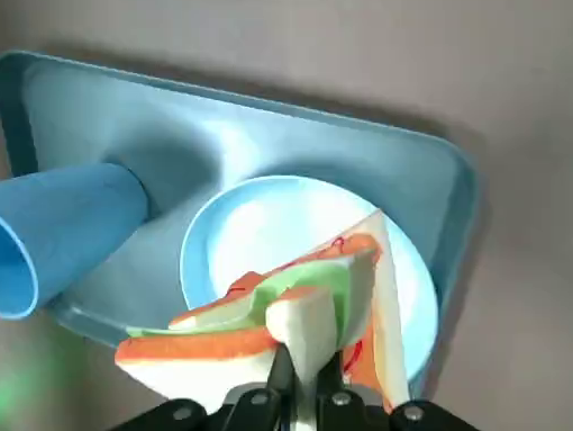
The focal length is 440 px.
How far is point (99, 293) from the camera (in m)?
0.392
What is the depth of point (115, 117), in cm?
31.1
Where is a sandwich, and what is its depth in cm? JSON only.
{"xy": [205, 344], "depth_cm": 15.1}
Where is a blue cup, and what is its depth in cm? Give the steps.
Position in the image: (78, 220)
Edge pixels: (47, 171), (68, 285)
Size in pixels = √((68 - 47)² + (285 - 171)²) = 116 px
Actual size ≈ 7.2 cm
Depth = focal length · actual size / size in pixels = 440 · 7.2 / 116 = 27.3 cm
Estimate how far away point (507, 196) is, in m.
0.260
